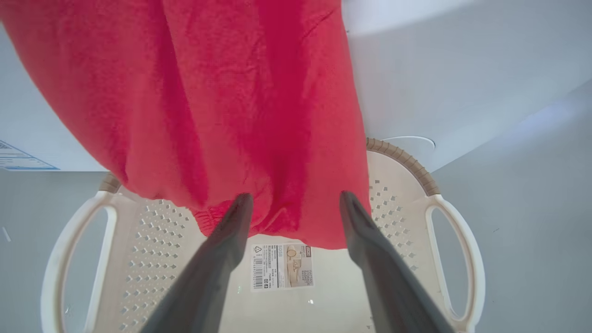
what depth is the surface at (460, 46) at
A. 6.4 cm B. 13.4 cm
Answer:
B
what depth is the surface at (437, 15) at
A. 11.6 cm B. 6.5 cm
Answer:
A
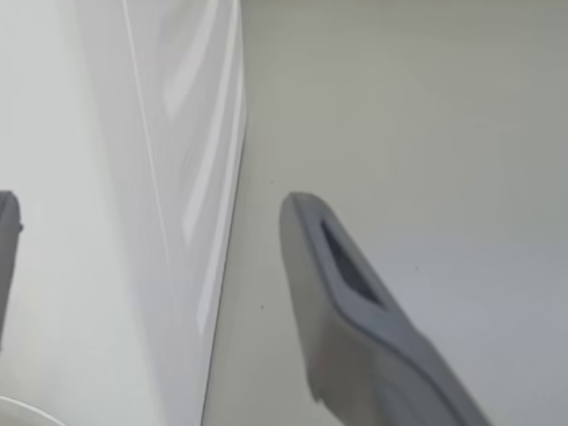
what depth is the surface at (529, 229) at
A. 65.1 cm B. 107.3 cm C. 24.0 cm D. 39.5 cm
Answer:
A
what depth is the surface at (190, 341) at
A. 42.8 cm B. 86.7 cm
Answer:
A
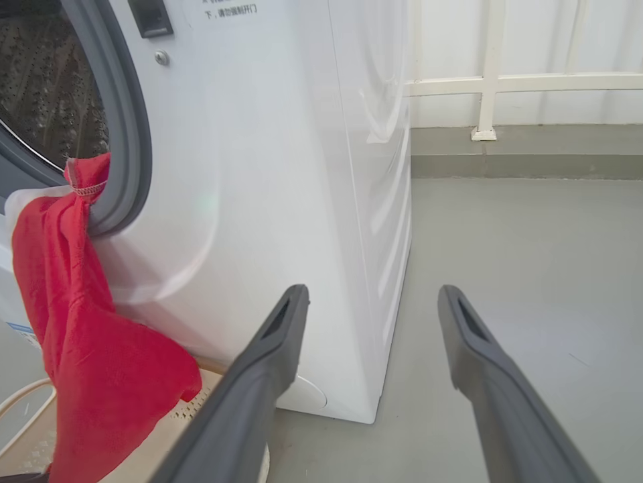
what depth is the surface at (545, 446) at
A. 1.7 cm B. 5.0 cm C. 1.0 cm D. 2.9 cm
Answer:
B
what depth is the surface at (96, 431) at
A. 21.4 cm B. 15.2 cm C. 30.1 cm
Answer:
C
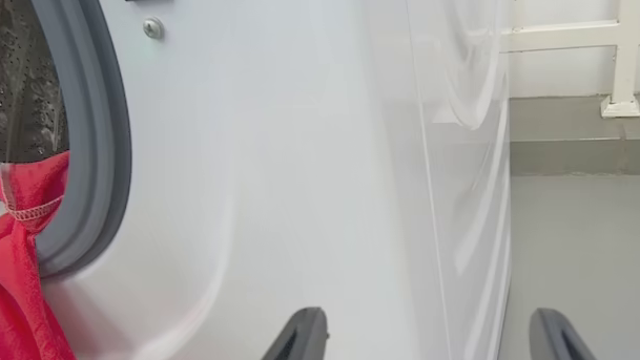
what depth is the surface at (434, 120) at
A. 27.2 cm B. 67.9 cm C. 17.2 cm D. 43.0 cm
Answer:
A
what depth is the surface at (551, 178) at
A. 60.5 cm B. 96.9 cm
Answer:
B
